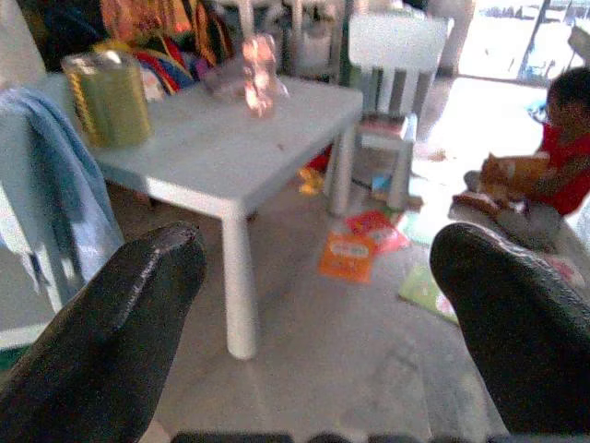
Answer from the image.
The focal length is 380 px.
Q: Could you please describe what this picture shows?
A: A blurry indoor scene with a pale table, a small chair, colorful flat items scattered on the floor, and a person in red at the right, with dark gripper fingers in the foreground.
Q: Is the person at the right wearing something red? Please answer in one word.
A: Yes
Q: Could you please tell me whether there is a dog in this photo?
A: No, there isn't.
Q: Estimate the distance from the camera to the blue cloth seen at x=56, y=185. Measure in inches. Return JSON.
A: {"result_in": 22.9}
